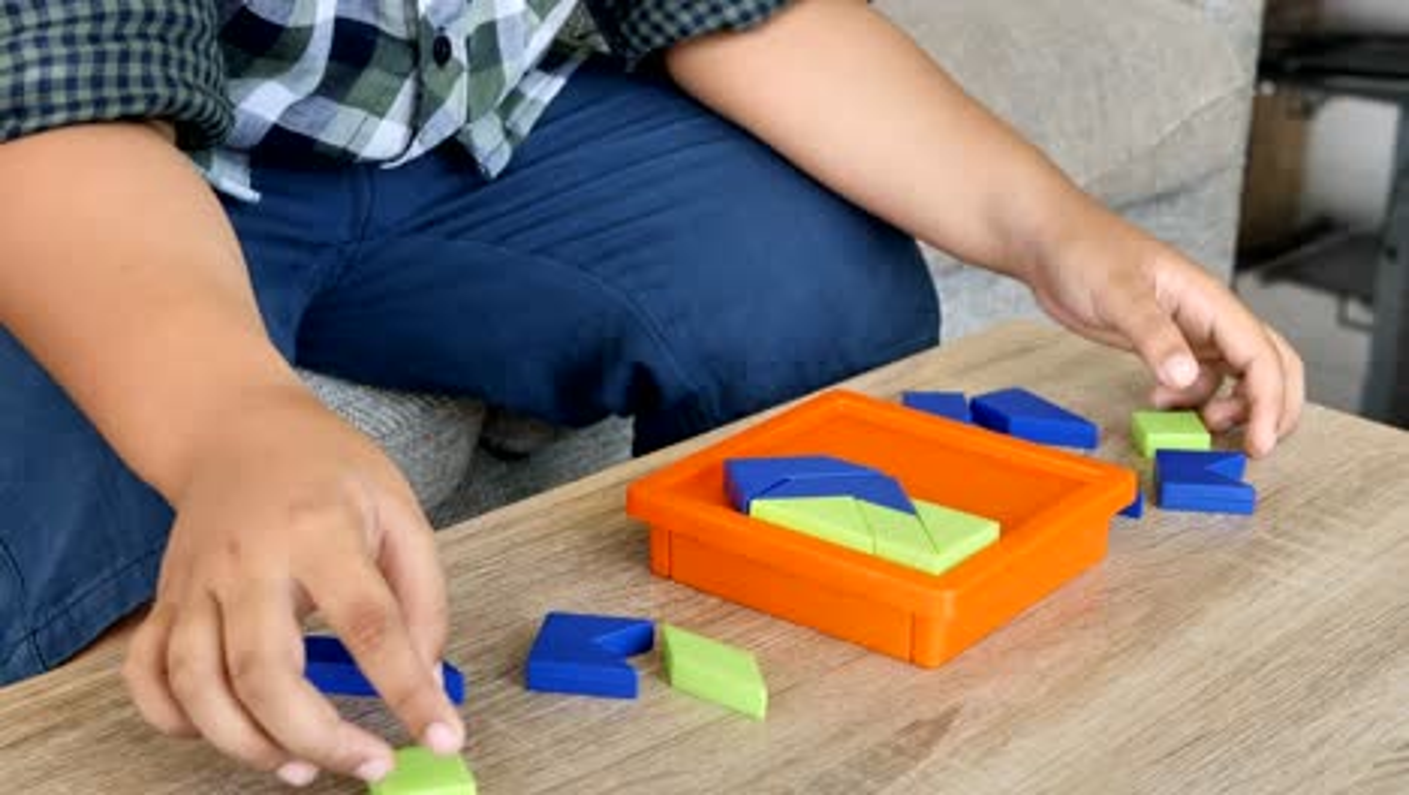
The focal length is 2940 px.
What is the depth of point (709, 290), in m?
1.221
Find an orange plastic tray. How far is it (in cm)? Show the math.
Position in the image: (874, 585)
Opposite edges: (633, 513), (1109, 525)
Apparent size = √((1109 - 633)² + (525 - 513)²) = 476 px
Real size ≈ 15.7 cm
Depth = focal length × real size / apparent size = 2940 × 15.7 / 476 = 97.0 cm
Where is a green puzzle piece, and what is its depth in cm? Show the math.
Position in the image: (820, 519)
Opposite edges: (754, 504), (871, 534)
Apparent size = √((871 - 754)² + (534 - 504)²) = 121 px
Real size ≈ 4.0 cm
Depth = focal length × real size / apparent size = 2940 × 4.0 / 121 = 97.2 cm
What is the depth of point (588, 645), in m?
0.914
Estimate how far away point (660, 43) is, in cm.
126.9
